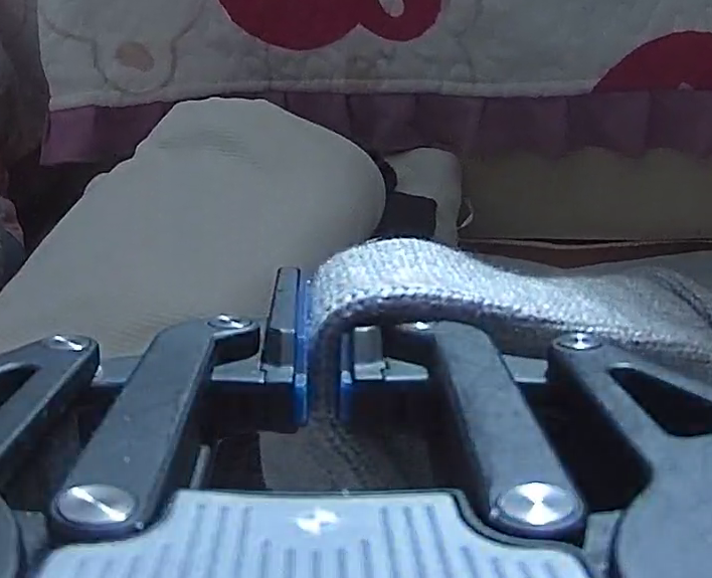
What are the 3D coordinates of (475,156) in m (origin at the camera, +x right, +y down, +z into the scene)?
(0.091, -0.099, 0.555)

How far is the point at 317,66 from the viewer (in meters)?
0.559

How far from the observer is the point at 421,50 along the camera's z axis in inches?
20.43

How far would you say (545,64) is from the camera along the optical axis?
1.613 ft

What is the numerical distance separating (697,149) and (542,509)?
485 mm

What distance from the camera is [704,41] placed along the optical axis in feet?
1.438

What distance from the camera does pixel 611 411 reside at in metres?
0.081

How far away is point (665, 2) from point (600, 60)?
62mm

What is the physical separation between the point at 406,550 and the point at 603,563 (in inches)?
0.71

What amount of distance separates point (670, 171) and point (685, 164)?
0.50 inches

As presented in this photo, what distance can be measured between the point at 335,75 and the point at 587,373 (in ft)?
1.646

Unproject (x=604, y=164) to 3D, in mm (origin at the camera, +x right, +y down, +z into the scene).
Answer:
(184, -86, 523)

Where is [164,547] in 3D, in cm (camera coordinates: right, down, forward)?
(-1.6, 2.3, 6.1)

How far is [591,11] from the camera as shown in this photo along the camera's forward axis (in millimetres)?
458

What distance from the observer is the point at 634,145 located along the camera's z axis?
50.0cm

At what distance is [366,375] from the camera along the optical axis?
11.0 centimetres

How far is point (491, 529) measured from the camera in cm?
6.6
